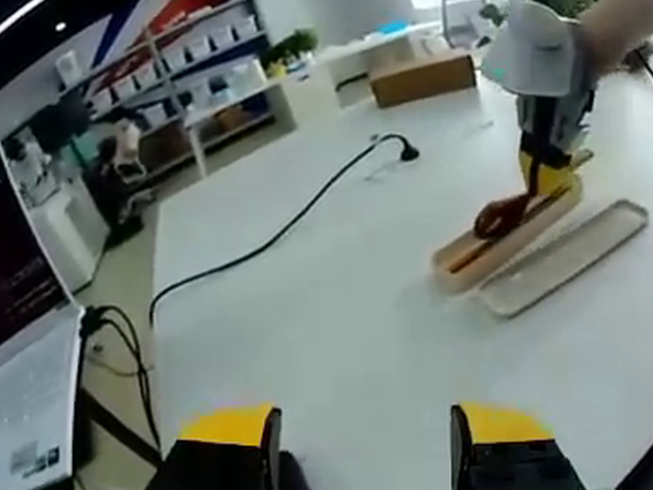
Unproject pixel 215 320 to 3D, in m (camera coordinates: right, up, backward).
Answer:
(-0.156, -0.105, -0.525)

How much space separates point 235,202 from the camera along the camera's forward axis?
883mm

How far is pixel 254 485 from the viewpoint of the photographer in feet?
0.238

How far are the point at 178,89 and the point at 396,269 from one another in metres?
5.224

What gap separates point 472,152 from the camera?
2.130ft

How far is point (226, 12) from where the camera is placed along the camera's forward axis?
4.580m

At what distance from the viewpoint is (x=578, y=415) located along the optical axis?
0.234 m

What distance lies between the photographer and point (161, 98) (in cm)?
476.5

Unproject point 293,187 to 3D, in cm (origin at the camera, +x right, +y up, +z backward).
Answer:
(-7.1, 11.9, -81.8)

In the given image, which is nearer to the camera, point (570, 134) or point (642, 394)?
point (642, 394)

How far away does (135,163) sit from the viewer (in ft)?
13.549

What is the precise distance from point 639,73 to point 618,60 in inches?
31.67

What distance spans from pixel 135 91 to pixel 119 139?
1033mm

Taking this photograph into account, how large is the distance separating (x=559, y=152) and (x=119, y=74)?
229.15 inches

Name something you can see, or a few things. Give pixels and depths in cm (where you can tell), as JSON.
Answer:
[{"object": "spoon", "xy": [498, 217], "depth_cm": 35.7}, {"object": "case", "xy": [478, 254], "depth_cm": 41.7}, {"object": "black cable", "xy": [282, 233]}]

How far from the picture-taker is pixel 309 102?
2.954m
